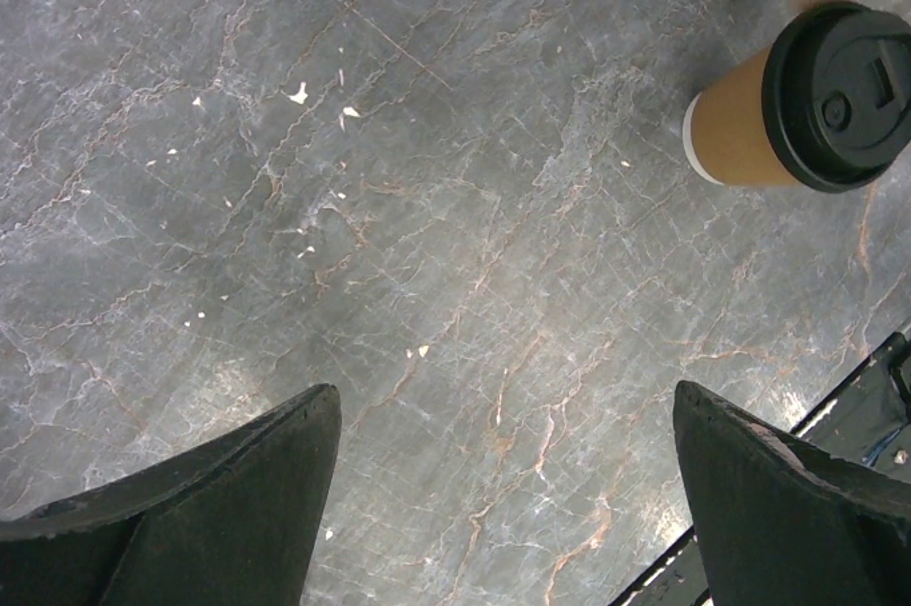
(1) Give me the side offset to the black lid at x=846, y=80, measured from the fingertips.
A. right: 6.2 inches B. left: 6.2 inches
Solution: A
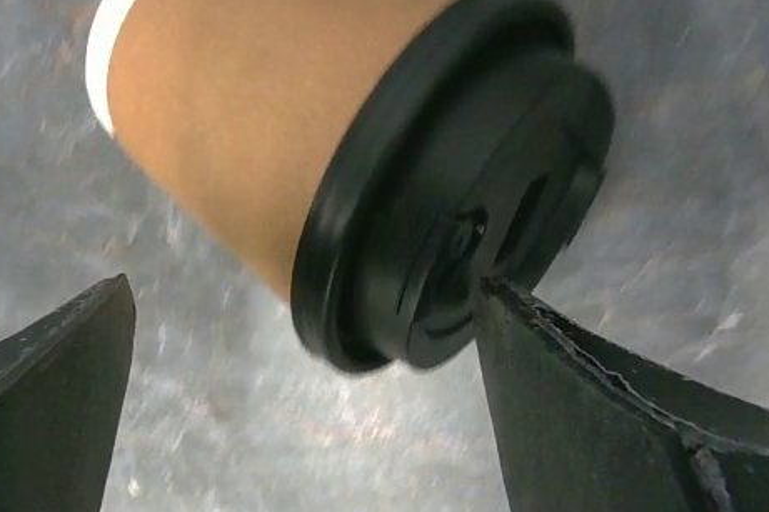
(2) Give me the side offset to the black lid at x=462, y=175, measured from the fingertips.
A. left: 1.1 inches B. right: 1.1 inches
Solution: B
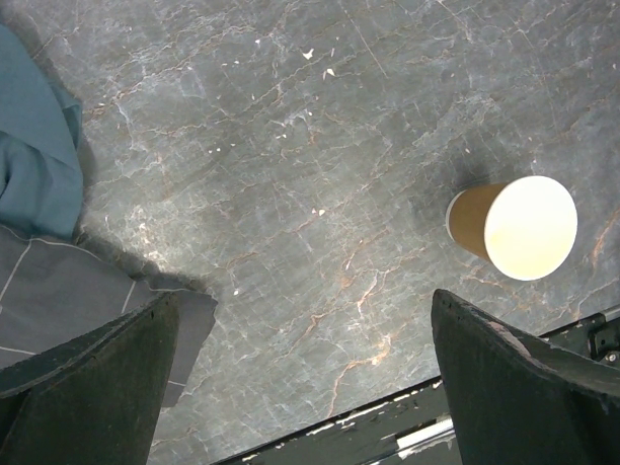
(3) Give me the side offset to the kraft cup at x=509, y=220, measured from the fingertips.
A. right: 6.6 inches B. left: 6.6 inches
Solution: A
